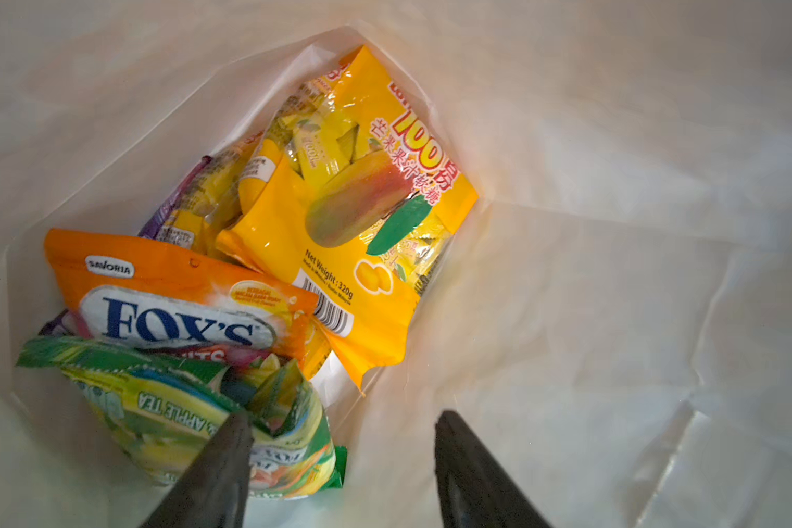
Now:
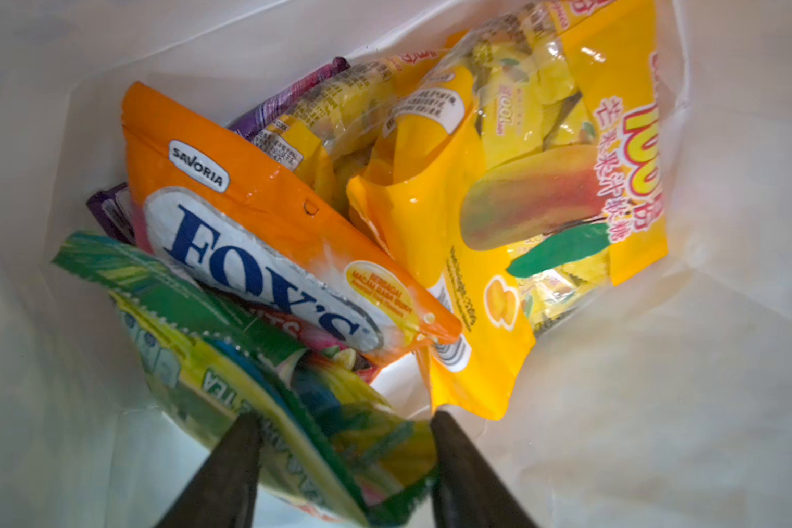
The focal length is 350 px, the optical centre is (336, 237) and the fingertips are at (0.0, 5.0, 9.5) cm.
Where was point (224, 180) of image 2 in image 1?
[131, 269]
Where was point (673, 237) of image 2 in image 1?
[476, 185]
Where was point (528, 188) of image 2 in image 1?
[353, 193]
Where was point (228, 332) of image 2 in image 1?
[150, 360]
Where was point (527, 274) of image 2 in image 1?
[385, 250]
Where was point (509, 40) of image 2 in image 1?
[293, 111]
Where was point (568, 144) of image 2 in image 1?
[365, 156]
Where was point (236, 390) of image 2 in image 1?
[162, 397]
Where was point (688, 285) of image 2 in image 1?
[492, 213]
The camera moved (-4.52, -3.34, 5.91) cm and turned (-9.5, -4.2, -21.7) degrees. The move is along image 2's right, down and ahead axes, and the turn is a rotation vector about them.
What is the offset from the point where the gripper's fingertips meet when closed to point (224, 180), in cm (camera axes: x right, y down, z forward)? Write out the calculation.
In image 1: (131, 269)
Lens distortion: small
Corrected for the turn = (131, 269) rotated by (9.5, 4.2, 21.7) degrees = (174, 140)
Parallax in x = 174 - 224 = -50 px
Pixels from centre = 174 - 336 = -162 px
Depth = (focal length * move right - pixels from centre * move ahead) / parallax = (350 * (-4.52) - (-162) * 5.91) / (-50) = (-1582 - (-957.42)) / (-50) = -624.58 / (-50) = 12.5 cm
Right of the camera = (x - centre x) * depth / focal length = (224 - 336) * 12.5 / 350 = -4.0 cm
Down from the camera = (y - centre y) * depth / focal length = (180 - 237) * 12.5 / 350 = -2.0 cm
Offset = (right, down, depth) - fingertips = (-4.0, -2.0, 12.5) - (0.0, 5.0, 9.5) = (-4.0, -7.0, 3.0) cm
Would closing now pinch that exact spot? no
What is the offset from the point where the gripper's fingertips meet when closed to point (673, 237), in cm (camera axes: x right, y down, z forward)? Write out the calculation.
In image 1: (476, 185)
Lens distortion: small
Corrected for the turn = (476, 185) rotated by (9.5, 4.2, 21.7) degrees = (532, 187)
Parallax in x = 532 - 673 = -141 px
Pixels from centre = 532 - 336 = 196 px
Depth = (focal length * move right - pixels from centre * move ahead) / parallax = (350 * (-4.52) - 196 * 5.91) / (-141) = (-1582 - 1158.36) / (-141) = -2740.36 / (-141) = 19.4 cm
Right of the camera = (x - centre x) * depth / focal length = (673 - 336) * 19.4 / 350 = 18.7 cm
Down from the camera = (y - centre y) * depth / focal length = (237 - 237) * 19.4 / 350 = 0.0 cm
Offset = (right, down, depth) - fingertips = (18.7, 0.0, 19.4) - (0.0, 5.0, 9.5) = (18.7, -5.0, 9.9) cm
Would closing now pinch that exact spot? no
